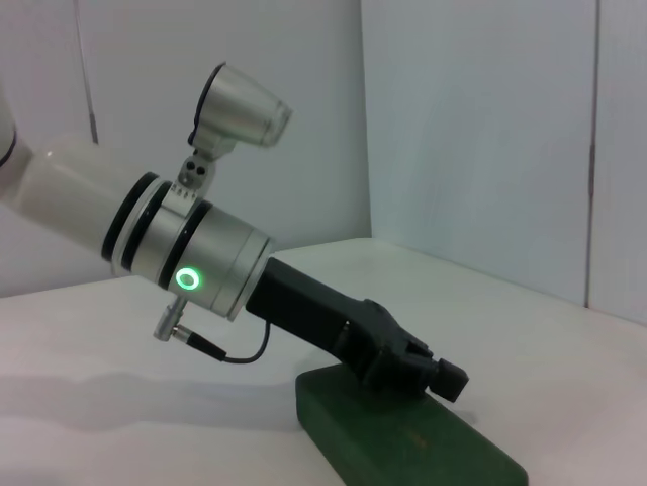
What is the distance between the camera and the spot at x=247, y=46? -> approximately 79.8cm
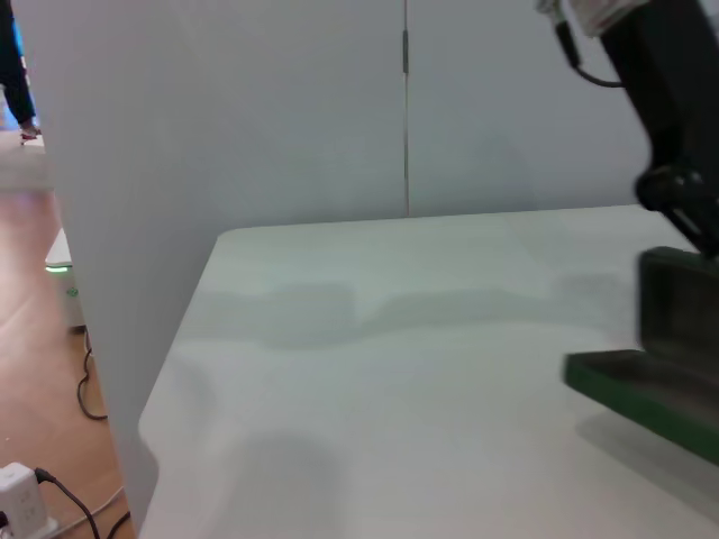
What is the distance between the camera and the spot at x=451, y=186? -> approximately 79.3cm
